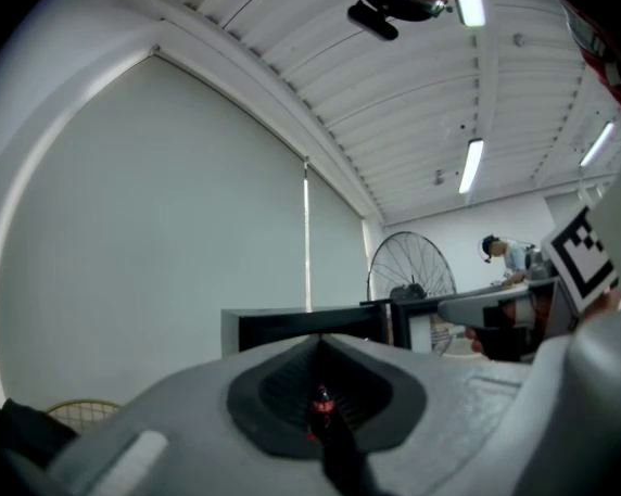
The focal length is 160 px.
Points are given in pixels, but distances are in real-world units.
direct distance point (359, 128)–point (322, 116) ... 1.5 feet
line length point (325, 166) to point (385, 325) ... 6.3 feet
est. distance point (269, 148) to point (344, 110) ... 3.1 feet
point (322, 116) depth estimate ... 5.0 feet
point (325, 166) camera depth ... 6.2 feet
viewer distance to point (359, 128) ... 5.4 feet
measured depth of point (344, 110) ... 4.7 feet
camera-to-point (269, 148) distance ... 4.3 feet
